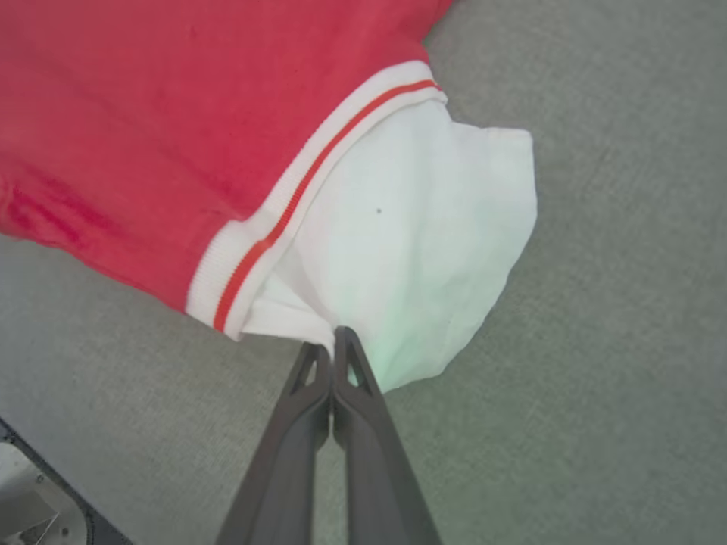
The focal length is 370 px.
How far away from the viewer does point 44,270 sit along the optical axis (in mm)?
203

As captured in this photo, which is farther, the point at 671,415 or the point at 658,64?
the point at 658,64

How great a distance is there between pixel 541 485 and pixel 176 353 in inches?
7.44

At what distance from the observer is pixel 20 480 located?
11.37 inches

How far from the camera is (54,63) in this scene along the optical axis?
0.602ft

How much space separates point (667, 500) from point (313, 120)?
233 millimetres

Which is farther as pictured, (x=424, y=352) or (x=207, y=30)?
(x=207, y=30)

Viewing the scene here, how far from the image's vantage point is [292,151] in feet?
0.55

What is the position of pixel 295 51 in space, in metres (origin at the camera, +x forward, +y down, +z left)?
(0.184, -0.106, 0.033)

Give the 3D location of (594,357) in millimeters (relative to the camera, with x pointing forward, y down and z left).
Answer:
(178, 39, -106)

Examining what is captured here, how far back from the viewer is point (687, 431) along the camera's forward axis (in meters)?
0.17

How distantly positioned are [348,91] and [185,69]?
0.09 m

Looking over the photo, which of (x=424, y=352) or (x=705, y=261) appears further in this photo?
(x=705, y=261)

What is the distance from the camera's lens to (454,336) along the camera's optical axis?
0.489 feet

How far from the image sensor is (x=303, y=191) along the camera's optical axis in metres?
0.16

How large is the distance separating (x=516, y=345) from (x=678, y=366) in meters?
0.07

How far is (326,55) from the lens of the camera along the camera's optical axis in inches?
7.19

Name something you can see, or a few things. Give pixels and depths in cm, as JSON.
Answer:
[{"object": "red jersey shirt", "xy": [144, 113], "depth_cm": 17.8}]
